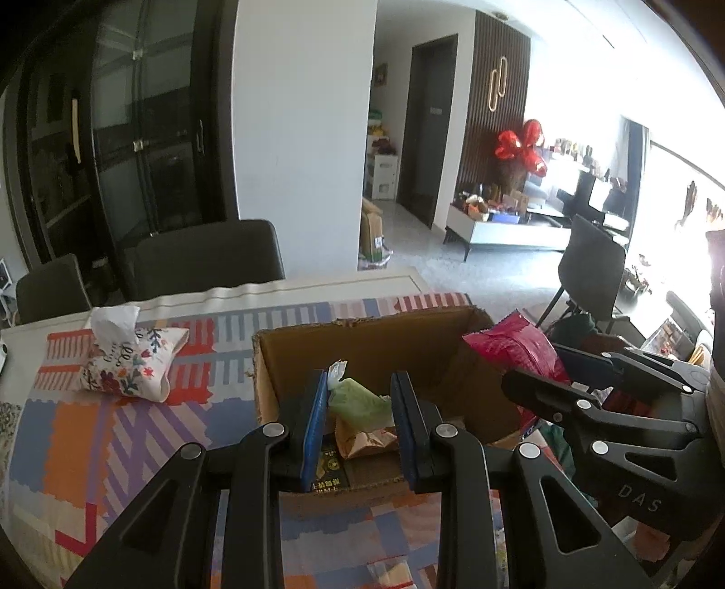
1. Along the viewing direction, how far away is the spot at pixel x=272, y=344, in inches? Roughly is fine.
It's 10 in away.
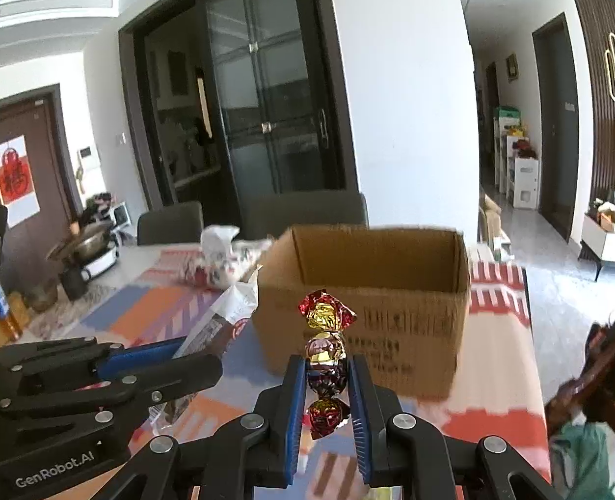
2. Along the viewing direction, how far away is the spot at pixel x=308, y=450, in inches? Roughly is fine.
It's 10 in away.
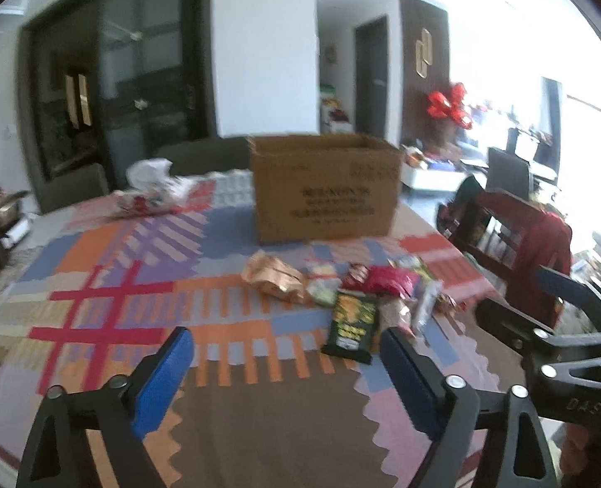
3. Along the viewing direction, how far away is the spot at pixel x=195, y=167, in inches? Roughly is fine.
It's 30 in away.
